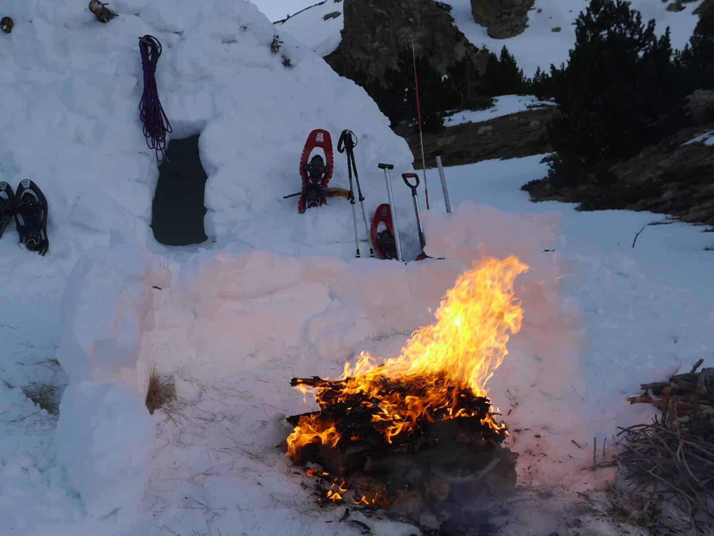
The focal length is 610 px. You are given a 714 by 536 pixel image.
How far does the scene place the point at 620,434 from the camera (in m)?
4.38

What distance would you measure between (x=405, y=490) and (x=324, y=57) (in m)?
45.1

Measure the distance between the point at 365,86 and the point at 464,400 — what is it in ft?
81.4

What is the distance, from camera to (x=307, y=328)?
5.43m

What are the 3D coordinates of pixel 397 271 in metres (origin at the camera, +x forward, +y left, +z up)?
(5.96, -0.38, -0.05)

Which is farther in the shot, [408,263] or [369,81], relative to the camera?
[369,81]

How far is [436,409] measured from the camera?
3.87 meters

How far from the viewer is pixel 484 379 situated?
483cm

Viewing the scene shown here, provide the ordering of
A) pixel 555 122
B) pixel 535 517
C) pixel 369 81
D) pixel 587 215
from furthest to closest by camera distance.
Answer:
1. pixel 369 81
2. pixel 555 122
3. pixel 587 215
4. pixel 535 517

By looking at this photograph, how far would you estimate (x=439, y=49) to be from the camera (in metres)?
42.3

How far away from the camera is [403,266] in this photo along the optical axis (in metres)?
6.00

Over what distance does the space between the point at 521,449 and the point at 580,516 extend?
2.69 ft

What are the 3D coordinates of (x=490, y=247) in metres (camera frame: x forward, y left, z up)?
(5.53, -1.15, 0.16)

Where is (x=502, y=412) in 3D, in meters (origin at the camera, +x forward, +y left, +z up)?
(4.72, -1.10, -1.12)

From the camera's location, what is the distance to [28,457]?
3257mm

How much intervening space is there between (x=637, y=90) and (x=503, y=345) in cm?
1368

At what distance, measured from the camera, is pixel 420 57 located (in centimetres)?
3459

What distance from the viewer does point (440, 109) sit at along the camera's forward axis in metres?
24.3

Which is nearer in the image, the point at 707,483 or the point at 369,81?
the point at 707,483

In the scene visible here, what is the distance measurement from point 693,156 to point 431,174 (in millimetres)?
5962

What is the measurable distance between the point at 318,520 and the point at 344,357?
2.22 meters

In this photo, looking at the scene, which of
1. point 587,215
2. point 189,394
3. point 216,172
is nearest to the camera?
point 189,394

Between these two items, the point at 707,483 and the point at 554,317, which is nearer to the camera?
the point at 707,483
